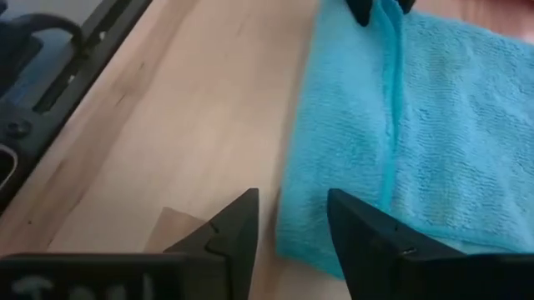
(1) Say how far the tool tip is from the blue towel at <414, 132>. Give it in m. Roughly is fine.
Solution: 0.08 metres away.
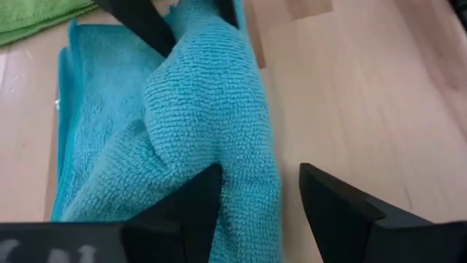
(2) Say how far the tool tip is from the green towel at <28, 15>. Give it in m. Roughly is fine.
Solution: 0.19 metres away.
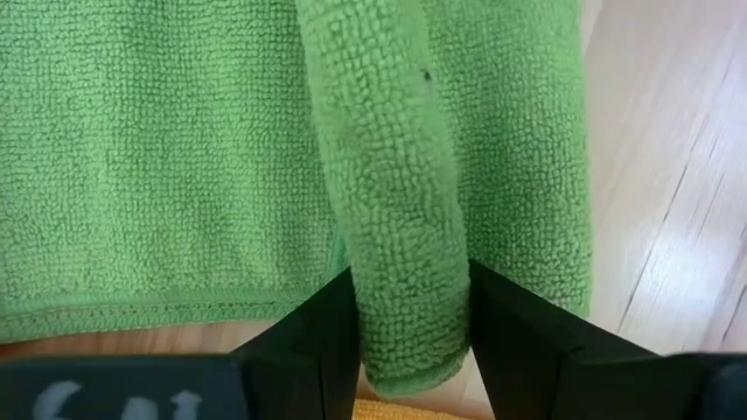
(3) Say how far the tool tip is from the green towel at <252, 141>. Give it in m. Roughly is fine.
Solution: 0.06 metres away.
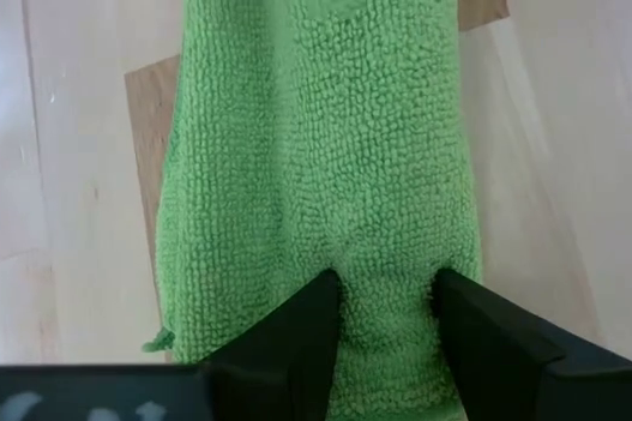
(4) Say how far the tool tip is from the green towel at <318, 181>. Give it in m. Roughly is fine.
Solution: 0.04 metres away.
